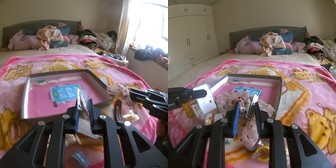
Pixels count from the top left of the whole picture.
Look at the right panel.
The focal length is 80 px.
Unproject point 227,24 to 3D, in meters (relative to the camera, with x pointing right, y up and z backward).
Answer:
(-0.765, 1.984, -2.099)

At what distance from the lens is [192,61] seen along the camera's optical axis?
1.87 m

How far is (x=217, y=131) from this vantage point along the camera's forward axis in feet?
0.19

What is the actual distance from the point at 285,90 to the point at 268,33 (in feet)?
3.83

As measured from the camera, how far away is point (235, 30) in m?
2.14

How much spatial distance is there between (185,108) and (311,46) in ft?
5.95

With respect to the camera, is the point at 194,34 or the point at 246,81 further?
the point at 194,34

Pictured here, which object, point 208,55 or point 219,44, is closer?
point 208,55

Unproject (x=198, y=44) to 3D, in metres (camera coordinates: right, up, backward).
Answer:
(-1.639, 1.226, -1.929)

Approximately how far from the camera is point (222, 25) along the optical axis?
217.5 centimetres

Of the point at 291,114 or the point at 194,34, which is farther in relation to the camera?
the point at 194,34

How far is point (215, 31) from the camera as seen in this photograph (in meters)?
2.38

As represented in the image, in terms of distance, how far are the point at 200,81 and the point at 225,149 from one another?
475 millimetres

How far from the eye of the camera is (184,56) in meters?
1.60

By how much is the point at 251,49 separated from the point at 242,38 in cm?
100.4

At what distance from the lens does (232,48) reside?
224.1 centimetres

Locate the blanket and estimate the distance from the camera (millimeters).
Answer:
(314,92), 281 millimeters

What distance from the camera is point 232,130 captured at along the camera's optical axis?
0.07m
